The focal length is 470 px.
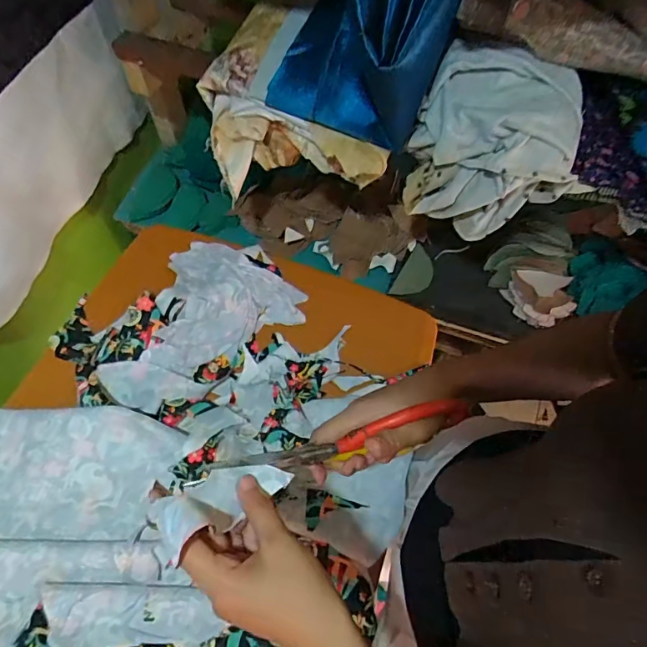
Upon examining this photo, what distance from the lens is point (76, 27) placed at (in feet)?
2.239

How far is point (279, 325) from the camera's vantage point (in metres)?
0.640

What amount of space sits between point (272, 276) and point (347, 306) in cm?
11.8

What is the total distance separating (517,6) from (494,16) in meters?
0.026

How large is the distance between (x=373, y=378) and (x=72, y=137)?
64.5 centimetres

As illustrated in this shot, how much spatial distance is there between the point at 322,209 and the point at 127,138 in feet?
1.306

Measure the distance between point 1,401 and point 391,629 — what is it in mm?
738

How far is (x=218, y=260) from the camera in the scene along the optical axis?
67.4cm

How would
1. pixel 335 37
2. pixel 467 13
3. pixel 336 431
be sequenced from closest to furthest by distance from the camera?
pixel 336 431, pixel 467 13, pixel 335 37

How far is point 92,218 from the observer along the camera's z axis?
2.893 feet

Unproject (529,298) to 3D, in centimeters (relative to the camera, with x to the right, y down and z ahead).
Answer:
(32.5, -4.0, 74.0)

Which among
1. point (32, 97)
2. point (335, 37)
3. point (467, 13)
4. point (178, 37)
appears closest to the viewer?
point (467, 13)

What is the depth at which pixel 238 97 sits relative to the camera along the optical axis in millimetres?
567

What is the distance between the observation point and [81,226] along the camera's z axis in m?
0.862

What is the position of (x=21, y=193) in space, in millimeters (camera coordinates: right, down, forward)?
(-462, -198, 715)

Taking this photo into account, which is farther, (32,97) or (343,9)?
(32,97)

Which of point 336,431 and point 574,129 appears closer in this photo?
point 336,431

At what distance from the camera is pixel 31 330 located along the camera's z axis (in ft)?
2.696

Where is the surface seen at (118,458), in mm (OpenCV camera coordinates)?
(-238, 158, 544)

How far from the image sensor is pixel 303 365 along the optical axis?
23.93 inches

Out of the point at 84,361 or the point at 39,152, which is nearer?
the point at 84,361

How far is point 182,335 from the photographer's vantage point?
616 mm

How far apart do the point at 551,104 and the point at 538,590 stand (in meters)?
0.475
